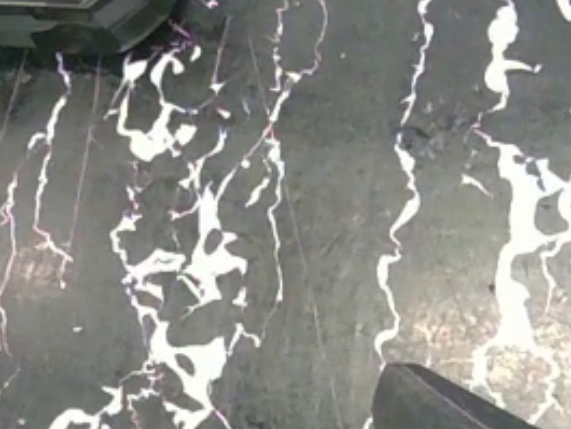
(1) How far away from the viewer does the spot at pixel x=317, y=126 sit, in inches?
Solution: The spot at pixel x=317, y=126 sits about 12.8 in away.
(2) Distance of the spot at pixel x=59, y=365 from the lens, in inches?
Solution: Its depth is about 12.8 in.
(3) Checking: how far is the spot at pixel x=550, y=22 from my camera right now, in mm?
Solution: The camera is 316 mm from the spot at pixel x=550, y=22.
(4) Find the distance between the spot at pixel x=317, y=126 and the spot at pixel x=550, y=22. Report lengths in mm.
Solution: Around 79 mm.
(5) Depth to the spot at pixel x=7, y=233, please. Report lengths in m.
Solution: It's about 0.344 m away.
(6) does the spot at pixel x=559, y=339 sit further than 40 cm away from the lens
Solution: no
